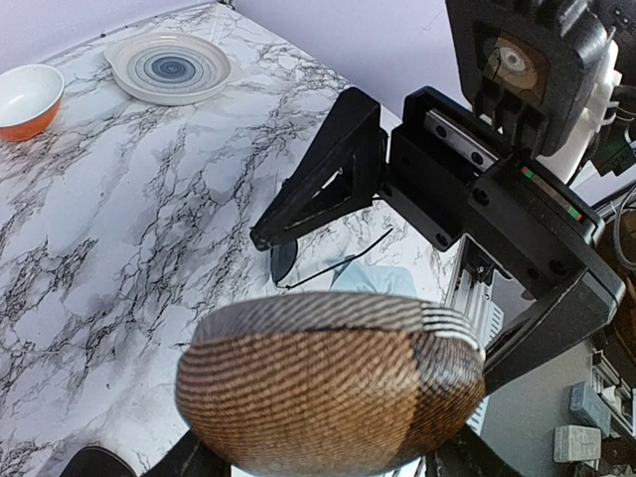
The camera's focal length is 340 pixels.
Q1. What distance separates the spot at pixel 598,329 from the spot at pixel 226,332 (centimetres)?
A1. 11.2 centimetres.

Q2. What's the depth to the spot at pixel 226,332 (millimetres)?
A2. 47 millimetres.

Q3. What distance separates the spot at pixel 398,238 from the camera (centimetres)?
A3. 47.1 centimetres.

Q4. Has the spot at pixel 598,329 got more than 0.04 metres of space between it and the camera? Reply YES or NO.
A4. YES.

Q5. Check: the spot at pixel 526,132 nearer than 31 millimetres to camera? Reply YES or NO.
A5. NO.

